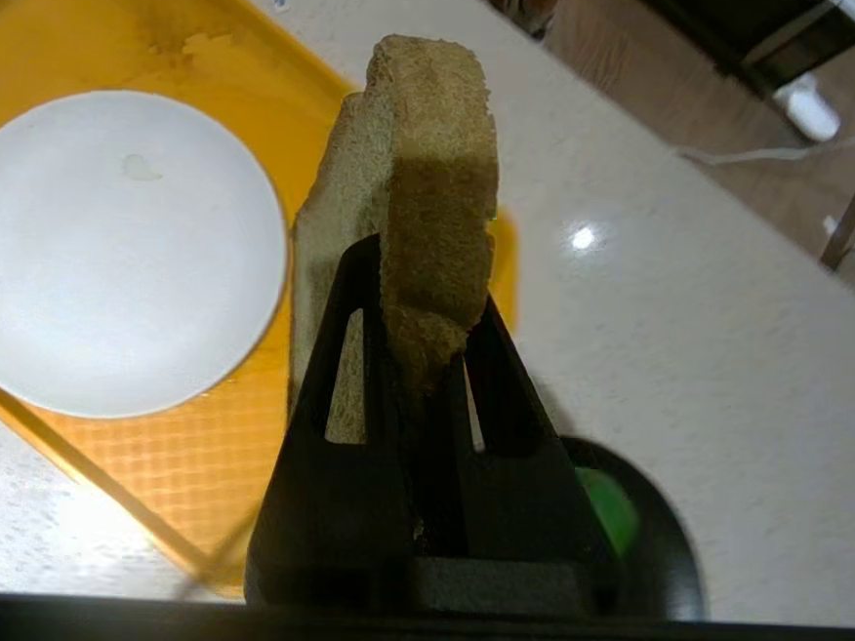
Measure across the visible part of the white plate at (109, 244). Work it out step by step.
True size ≈ 20.1 cm
Edge pixels: (109, 92), (109, 417)
Apparent size = 417 - 92 = 325 px
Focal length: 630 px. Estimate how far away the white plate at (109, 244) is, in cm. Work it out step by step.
Distance = focal length * true size / apparent size = 630 * 20.1 / 325 = 39.0 cm
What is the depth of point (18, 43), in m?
0.412
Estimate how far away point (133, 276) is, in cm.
38.8
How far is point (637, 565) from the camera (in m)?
0.397
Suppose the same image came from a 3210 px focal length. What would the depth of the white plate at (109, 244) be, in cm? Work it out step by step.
Distance = focal length * true size / apparent size = 3210 * 20.1 / 325 = 198.5 cm
